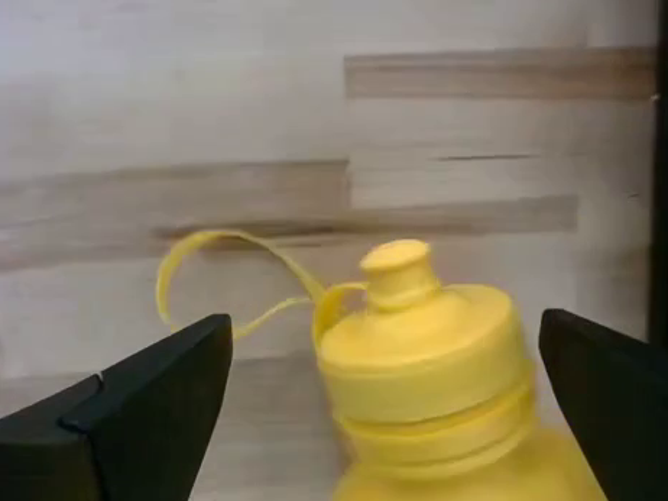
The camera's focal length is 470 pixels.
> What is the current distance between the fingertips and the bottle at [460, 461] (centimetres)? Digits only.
3
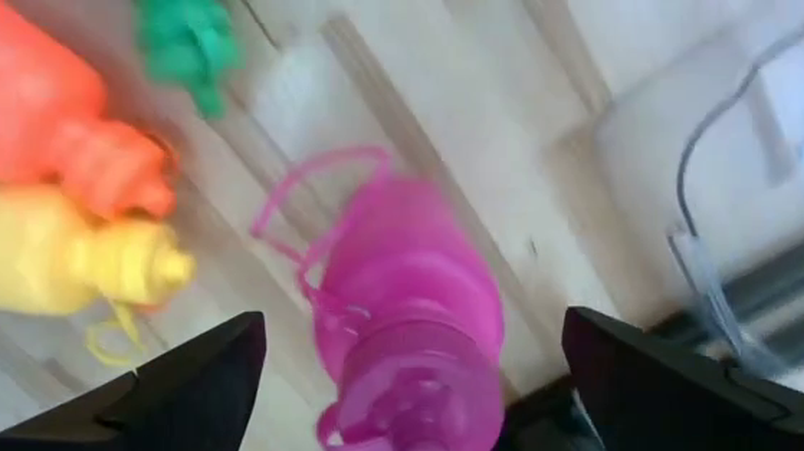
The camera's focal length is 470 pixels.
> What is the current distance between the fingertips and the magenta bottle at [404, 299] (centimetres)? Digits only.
5
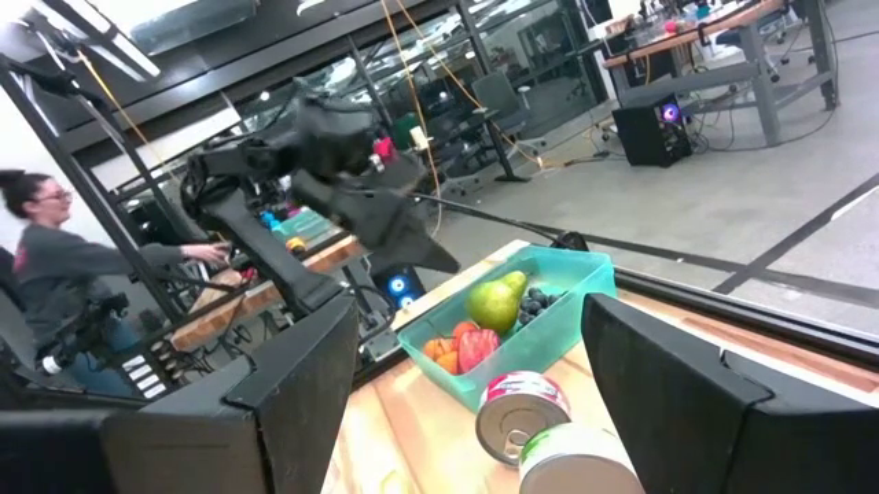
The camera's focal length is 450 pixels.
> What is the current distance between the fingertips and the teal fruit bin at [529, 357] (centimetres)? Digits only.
41
